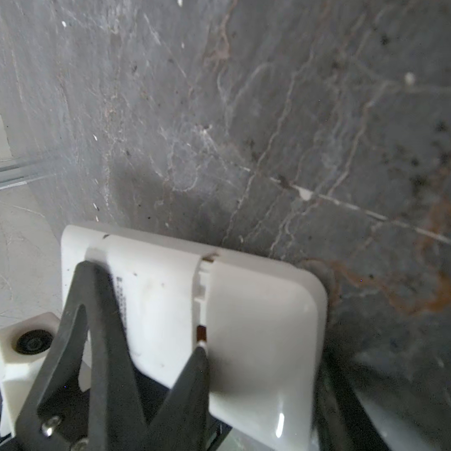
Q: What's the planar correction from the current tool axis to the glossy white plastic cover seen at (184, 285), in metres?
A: left: 0.026, then up: 0.022
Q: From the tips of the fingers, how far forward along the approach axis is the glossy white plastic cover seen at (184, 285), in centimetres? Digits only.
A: 1.1
